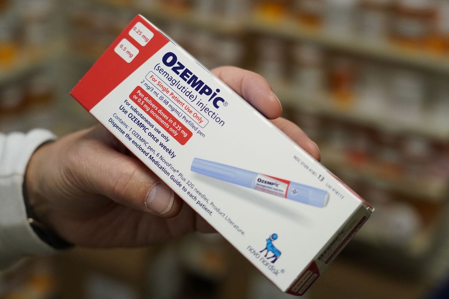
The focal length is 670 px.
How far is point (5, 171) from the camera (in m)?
0.432
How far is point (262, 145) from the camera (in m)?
0.364
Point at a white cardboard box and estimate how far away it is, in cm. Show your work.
Location: (221, 157)
Opposite edges: (104, 53), (336, 255)
Apparent size = sqrt((336 - 104)^2 + (255 - 53)^2) = 308 px
Real size ≈ 17.0 cm
Depth = focal length * real size / apparent size = 670 * 17.0 / 308 = 37.0 cm
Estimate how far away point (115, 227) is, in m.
0.463
